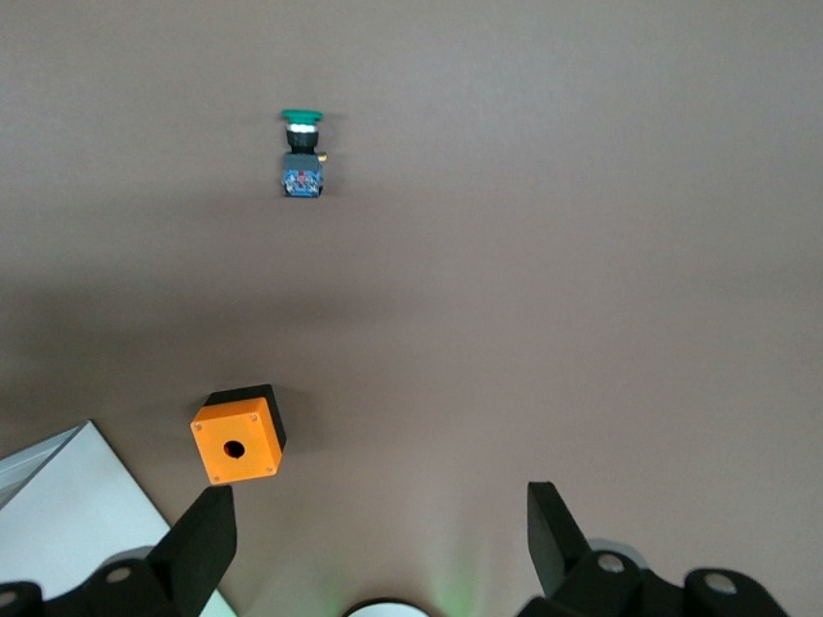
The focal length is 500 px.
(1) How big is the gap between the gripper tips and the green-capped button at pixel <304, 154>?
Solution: Close to 37.9 centimetres.
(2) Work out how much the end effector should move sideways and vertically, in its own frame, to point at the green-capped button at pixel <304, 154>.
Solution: Move the gripper 9.0 centimetres to the left and 17.0 centimetres up.
